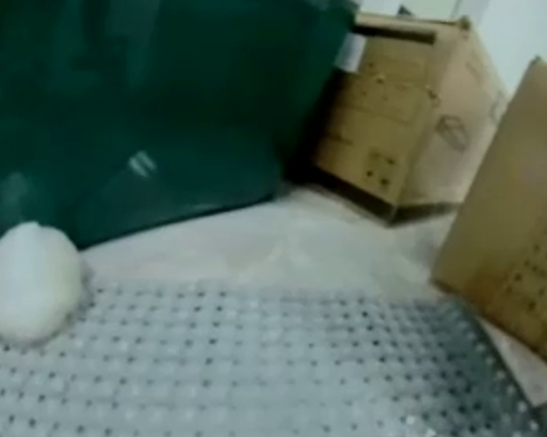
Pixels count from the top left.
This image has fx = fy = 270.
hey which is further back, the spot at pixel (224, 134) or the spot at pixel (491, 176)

The spot at pixel (224, 134).

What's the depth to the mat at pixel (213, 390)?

About 24.1 cm.

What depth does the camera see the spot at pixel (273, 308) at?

About 36.0 cm.

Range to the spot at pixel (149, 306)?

About 34.7 cm.

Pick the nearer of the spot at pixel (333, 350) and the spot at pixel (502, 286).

The spot at pixel (333, 350).

